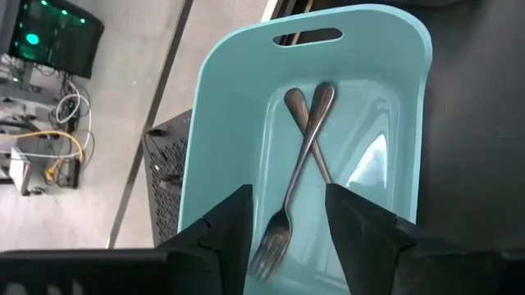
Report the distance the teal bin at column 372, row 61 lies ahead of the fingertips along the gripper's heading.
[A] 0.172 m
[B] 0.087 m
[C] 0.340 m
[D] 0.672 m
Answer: [B] 0.087 m
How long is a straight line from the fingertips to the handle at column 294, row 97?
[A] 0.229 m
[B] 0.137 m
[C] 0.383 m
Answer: [B] 0.137 m
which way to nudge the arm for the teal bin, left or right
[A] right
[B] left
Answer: [A] right
